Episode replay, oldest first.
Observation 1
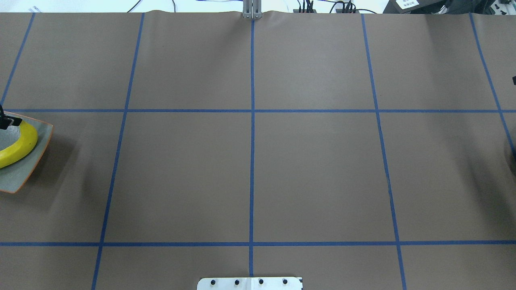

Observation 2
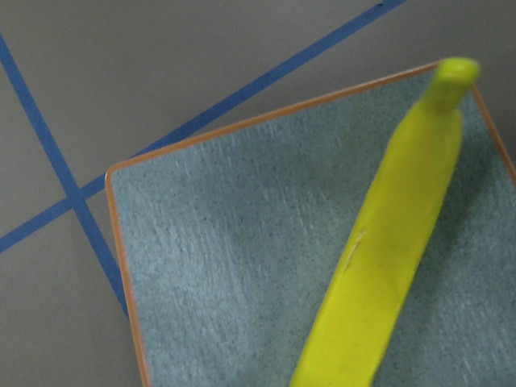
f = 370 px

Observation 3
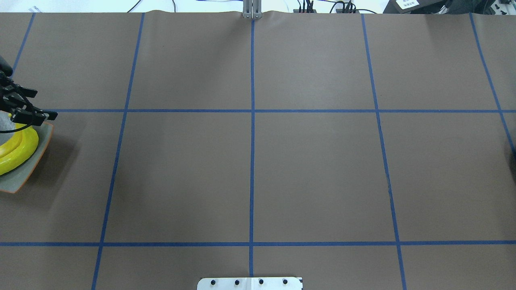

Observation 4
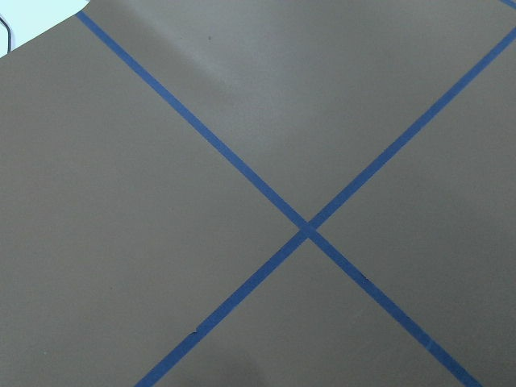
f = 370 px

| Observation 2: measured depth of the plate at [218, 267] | 204 millimeters |
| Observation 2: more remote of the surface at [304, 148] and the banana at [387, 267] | the surface at [304, 148] |
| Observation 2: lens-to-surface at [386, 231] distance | 186 millimeters |
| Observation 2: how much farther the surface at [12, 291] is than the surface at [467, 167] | 42 millimeters |
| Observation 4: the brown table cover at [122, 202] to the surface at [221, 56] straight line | 204 millimeters |
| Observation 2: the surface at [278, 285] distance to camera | 200 millimeters |
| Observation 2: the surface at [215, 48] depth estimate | 268 millimeters |
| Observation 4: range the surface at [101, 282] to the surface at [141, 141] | 148 millimeters |
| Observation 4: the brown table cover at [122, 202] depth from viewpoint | 366 millimeters |
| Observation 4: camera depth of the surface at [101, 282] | 335 millimeters |
